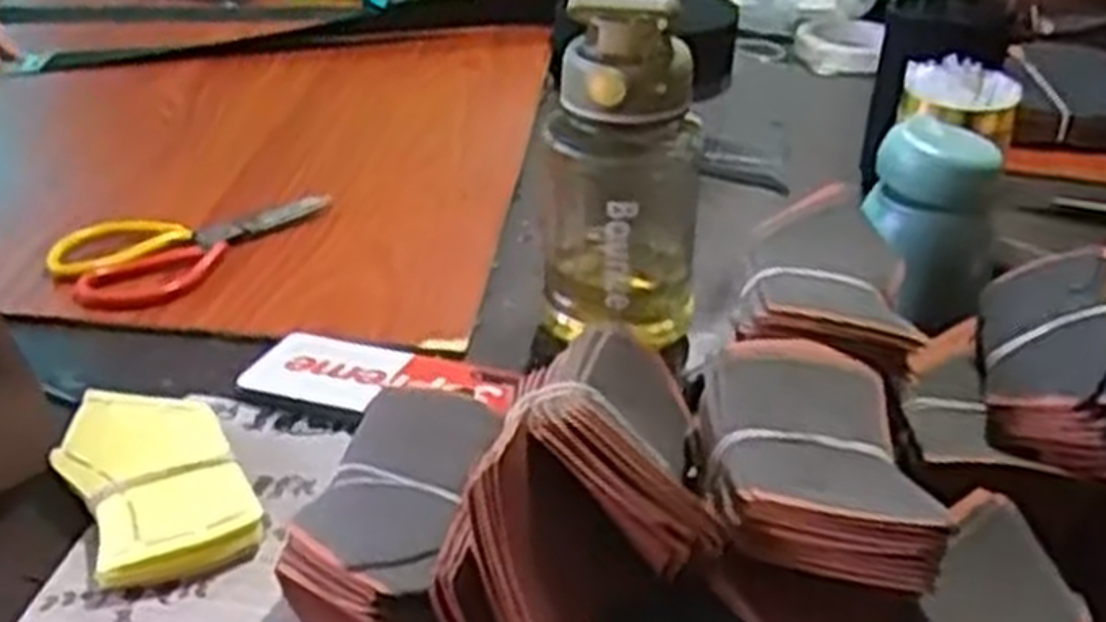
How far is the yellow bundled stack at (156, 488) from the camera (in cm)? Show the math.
Opposite edges: (50, 466), (242, 468)
Real size ≈ 9.6 cm
Apparent size = √((242 − 50)² + (468 − 466)²) = 192 px
Focal length ≈ 1290 px
Depth = focal length × real size ÷ apparent size = 1290 × 9.6 ÷ 192 = 64.5 cm
